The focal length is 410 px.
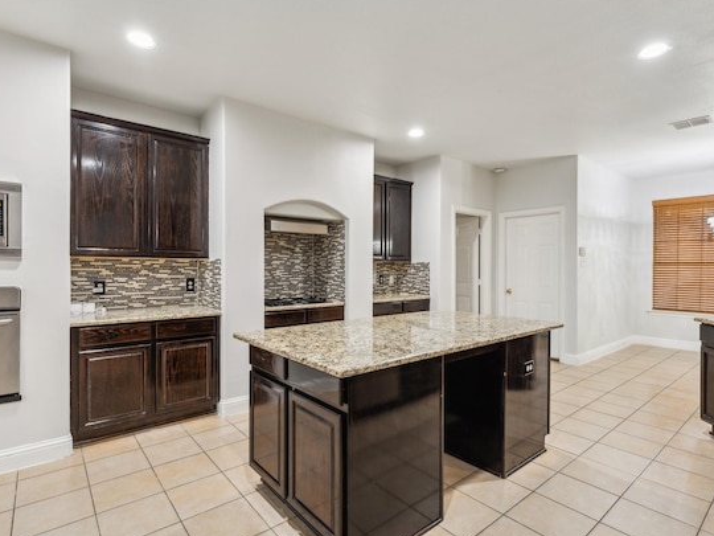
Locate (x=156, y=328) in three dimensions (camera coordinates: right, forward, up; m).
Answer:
(-1.60, 3.17, -0.49)

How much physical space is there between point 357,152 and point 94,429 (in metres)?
3.59

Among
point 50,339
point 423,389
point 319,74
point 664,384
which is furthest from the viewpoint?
point 664,384

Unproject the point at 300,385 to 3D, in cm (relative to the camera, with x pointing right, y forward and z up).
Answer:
(-28, 197, -58)

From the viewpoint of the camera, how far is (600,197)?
234 inches

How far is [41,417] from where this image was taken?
2657mm

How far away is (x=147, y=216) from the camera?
11.1 feet

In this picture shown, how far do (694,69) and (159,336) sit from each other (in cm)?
458

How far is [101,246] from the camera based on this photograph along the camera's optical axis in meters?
3.18

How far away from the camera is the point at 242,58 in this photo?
115 inches

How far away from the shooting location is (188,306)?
3.82 meters

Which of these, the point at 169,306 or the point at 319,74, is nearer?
the point at 319,74

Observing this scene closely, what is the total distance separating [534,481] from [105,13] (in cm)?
387

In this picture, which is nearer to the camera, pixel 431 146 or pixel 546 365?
pixel 546 365

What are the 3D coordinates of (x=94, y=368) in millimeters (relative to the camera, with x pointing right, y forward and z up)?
(-1930, 2907, -739)

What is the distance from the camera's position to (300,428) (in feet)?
6.50

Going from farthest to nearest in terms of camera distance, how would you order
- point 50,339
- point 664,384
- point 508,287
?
point 508,287
point 664,384
point 50,339

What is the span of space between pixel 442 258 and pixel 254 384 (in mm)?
3731

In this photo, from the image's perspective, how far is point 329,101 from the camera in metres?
3.70

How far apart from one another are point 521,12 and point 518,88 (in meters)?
1.11

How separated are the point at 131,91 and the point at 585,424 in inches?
189

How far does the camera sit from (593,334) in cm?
577

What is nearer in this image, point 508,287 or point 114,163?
point 114,163
